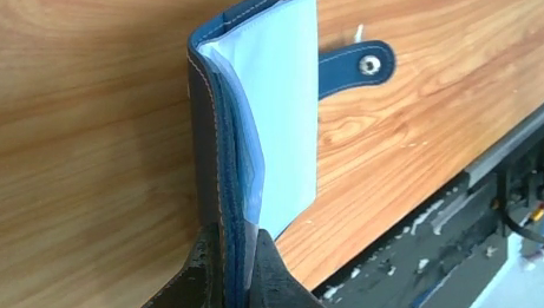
Q: The spot at [380, 27] and the spot at [43, 129]: distance? Answer in centimetres.
A: My estimate is 18.8cm.
Q: How far apart, point to point, are the spot at [48, 293] and the spot at [430, 191]? Answer in centimetres.
A: About 26.2cm.
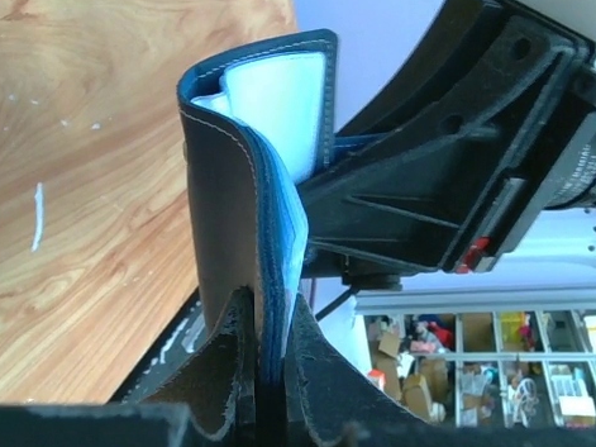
Q: The spot at [179, 391] and the spot at [181, 327]: distance? Answer in centimetres.
A: My estimate is 31.2cm.
Q: How far apart, point to point, are the spot at [425, 113] and the spot at [463, 414]? Answer in centimetres.
A: About 473.7cm.
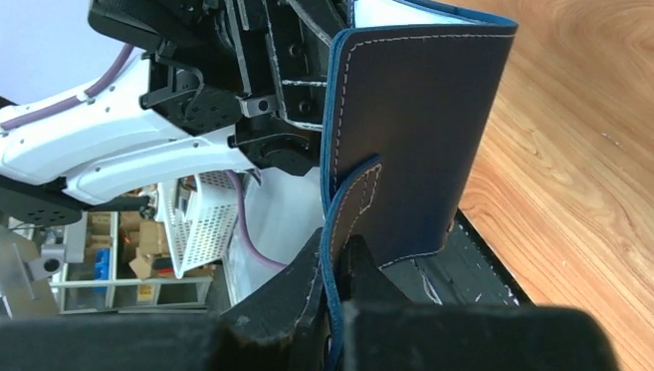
Q: The spot at [405, 185] and the spot at [488, 295]: distance? Answer in centimetres.
A: My estimate is 23.1cm.
Q: How far apart, point to point, are the spot at [86, 17] and the spot at [98, 71]? Answer in centimetres.
A: About 8.1cm.
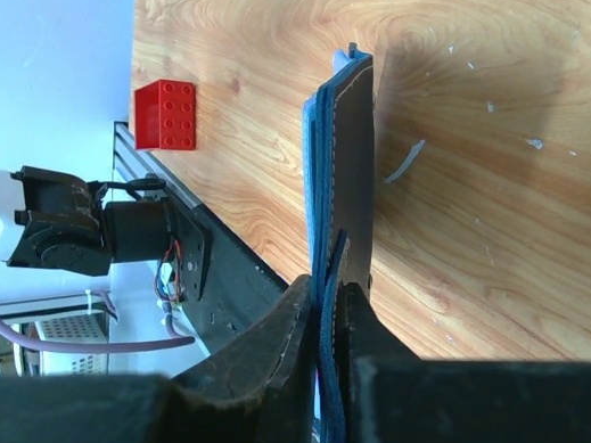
Q: The spot at [282, 247] and the spot at [51, 329]: distance? Answer in centimetres.
A: My estimate is 62.7cm.
Q: How far apart, point to point, are the spot at [402, 54] and the spot at [137, 84]? Answer in centimetres.
A: About 50.7cm.
